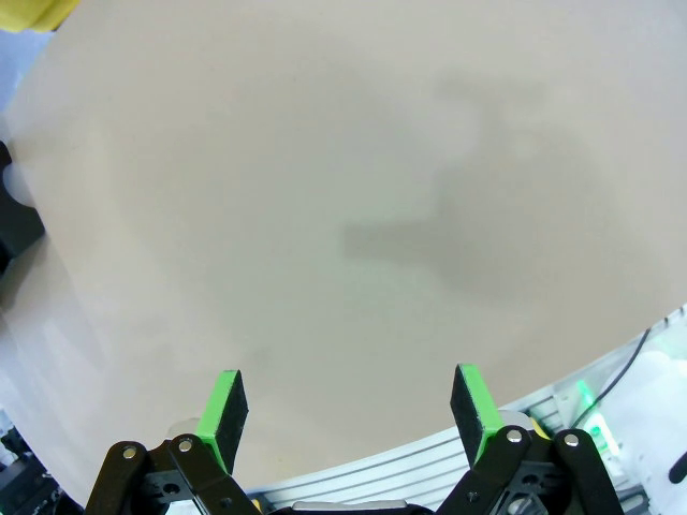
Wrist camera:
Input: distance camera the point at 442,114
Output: The camera is 27.2cm from the point at 442,114.
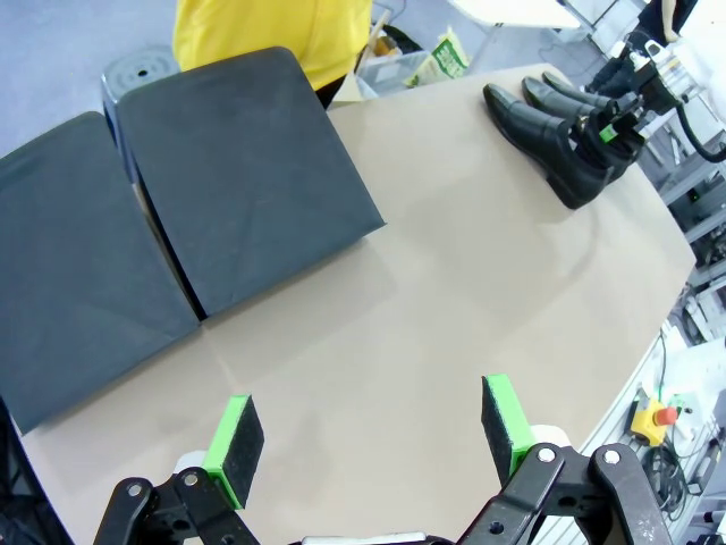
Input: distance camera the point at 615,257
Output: The camera is 64.7cm from the point at 615,257.
